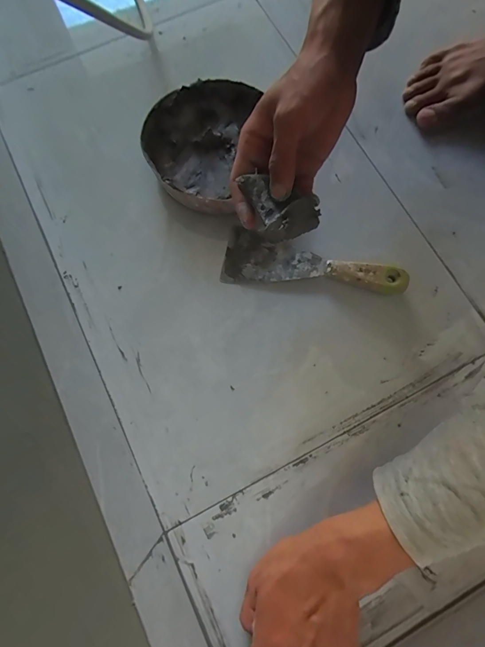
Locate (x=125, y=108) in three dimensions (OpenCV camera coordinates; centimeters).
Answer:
(-19.5, -35.6, 57.3)

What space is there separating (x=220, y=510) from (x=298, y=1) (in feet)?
2.285

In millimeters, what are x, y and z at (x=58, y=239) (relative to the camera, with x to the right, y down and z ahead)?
(-222, -101, 416)

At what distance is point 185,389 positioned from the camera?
36.6 cm

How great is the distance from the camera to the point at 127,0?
0.520 meters

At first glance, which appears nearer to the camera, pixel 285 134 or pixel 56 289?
pixel 285 134

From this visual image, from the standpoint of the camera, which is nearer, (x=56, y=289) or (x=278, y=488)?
(x=278, y=488)

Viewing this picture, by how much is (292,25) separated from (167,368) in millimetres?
524

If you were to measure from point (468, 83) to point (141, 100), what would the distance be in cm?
48.7

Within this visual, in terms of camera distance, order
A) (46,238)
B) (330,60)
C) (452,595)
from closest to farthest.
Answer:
(330,60) → (452,595) → (46,238)

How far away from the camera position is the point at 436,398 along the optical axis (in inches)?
14.25

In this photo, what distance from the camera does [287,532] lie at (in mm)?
330

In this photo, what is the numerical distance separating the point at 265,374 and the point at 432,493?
17.9 centimetres

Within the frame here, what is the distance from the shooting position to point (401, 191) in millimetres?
423

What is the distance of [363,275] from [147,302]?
0.792ft

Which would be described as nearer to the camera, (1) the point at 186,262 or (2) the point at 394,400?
(2) the point at 394,400

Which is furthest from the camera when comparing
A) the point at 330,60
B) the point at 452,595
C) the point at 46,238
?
the point at 46,238

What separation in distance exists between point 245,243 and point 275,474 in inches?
10.02

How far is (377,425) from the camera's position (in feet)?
1.169

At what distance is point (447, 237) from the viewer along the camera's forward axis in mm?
410

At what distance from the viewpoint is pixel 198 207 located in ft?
1.312

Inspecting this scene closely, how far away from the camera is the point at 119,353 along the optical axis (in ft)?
1.244

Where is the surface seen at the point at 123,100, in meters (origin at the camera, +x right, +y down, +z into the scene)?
(-0.192, -0.361, 0.558)
